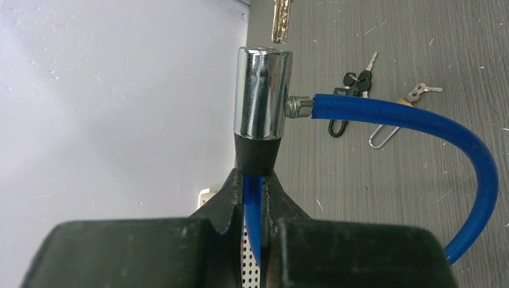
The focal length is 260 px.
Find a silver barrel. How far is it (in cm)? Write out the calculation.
Position in the image: (264, 64)
Opposite edges: (259, 139), (265, 48)
Size in pixels = sqrt((265 - 259)^2 + (139 - 48)^2) = 91 px
Actual size: about 3.9 cm
Depth = focal length * actual size / size in pixels = 260 * 3.9 / 91 = 11.1 cm
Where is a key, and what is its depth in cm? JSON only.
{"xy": [280, 12], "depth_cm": 11.4}
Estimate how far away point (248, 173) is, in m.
0.127
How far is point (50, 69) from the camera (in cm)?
57.3
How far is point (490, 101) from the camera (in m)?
0.283
